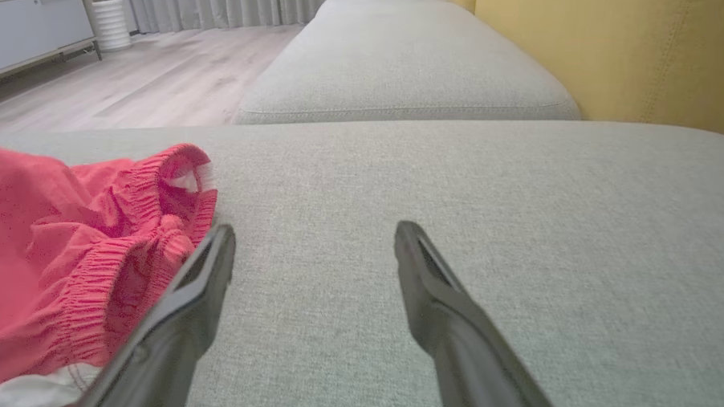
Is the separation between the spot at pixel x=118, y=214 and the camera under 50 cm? yes
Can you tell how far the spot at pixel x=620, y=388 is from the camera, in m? 0.182 m
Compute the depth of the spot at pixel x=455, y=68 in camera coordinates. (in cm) 67.2 cm
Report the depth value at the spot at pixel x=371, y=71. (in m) 0.674 m
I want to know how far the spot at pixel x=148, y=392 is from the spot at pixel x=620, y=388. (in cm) 19.6 cm
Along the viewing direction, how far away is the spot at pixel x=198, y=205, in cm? 25.4 cm
